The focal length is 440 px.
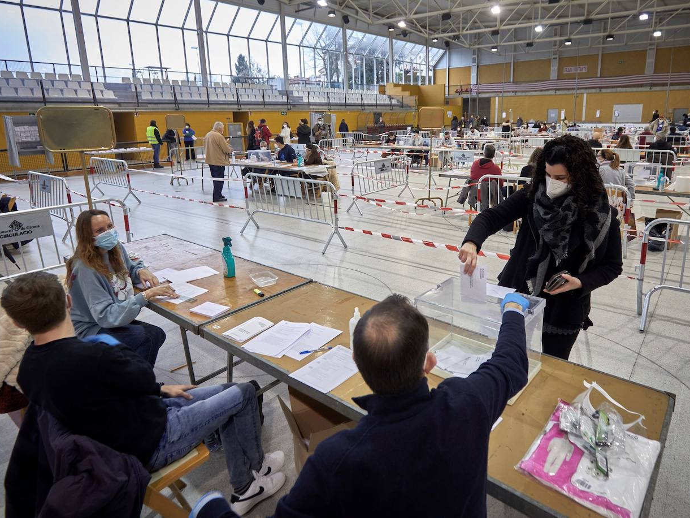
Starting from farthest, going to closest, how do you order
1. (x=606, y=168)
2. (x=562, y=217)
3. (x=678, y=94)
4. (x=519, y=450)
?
(x=678, y=94) > (x=606, y=168) > (x=562, y=217) > (x=519, y=450)

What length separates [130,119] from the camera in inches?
755

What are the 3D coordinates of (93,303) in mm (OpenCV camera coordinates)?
(-1595, 282, 2830)

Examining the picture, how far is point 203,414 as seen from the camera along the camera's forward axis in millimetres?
2179

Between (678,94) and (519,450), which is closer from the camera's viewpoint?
(519,450)

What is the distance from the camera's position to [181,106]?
68.0 ft

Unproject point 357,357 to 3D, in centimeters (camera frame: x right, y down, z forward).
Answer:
(3, 25, 111)

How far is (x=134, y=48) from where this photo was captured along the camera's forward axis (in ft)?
71.5

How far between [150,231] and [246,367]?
5431 mm

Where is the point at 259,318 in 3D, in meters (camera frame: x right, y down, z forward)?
(-0.53, 0.37, 2.75)

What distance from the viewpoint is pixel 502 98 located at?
35.8 m

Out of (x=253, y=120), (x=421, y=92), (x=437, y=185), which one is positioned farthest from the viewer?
(x=421, y=92)

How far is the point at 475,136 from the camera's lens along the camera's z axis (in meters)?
18.4

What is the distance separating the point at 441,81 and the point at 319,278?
39095 mm

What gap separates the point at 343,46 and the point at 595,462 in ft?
108

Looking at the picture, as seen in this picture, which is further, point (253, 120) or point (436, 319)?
point (253, 120)

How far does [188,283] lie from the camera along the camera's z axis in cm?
335

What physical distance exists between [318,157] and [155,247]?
643 centimetres

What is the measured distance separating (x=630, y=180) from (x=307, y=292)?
549 cm

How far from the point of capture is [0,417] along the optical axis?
3.18 meters

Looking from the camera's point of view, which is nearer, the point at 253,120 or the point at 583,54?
the point at 253,120

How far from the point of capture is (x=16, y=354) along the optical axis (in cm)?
229

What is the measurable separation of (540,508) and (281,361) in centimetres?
134
